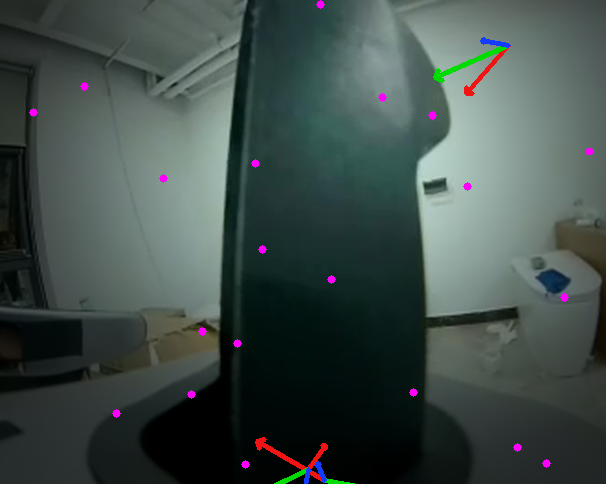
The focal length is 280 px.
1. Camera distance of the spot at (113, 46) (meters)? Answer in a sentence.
The camera sees the spot at (113, 46) at a depth of 1.75 meters.
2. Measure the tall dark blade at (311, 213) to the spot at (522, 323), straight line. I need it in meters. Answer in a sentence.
The direct distance between the tall dark blade at (311, 213) and the spot at (522, 323) works out to 2.02 meters.
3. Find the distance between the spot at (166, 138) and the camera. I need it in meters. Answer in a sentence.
From where the picture was taken, the spot at (166, 138) is about 2.41 meters away.
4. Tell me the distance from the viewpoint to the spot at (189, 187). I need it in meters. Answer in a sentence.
Relative to the camera, the spot at (189, 187) sits at a depth of 2.64 meters.
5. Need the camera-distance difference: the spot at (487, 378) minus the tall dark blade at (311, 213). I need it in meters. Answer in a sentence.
Relative to the tall dark blade at (311, 213), the spot at (487, 378) is further back by 1.21 meters.
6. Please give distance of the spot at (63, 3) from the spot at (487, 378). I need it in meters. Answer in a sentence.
The actual distance between the spot at (63, 3) and the spot at (487, 378) is close to 3.39 meters.
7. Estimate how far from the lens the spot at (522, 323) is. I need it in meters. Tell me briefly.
The spot at (522, 323) sits 1.46 meters from the camera.
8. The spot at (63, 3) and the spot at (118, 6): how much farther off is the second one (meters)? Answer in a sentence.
The spot at (118, 6) is farther from the camera than the spot at (63, 3) by 0.36 meters.
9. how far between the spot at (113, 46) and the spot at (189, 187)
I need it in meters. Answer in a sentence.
Measured point to point, the spot at (113, 46) and the spot at (189, 187) are 1.53 meters apart.
